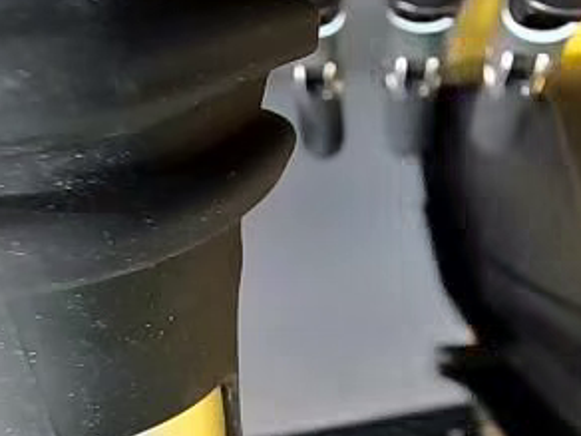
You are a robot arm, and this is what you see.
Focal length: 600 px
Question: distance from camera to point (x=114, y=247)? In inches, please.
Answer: 2.4 inches

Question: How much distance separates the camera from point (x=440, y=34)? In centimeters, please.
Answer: 16.2 centimeters

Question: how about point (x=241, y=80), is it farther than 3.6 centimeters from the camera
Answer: yes

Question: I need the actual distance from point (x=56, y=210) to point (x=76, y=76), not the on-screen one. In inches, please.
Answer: 0.6 inches

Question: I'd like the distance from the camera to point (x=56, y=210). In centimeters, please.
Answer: 6.1 centimeters

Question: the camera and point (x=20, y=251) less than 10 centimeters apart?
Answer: yes

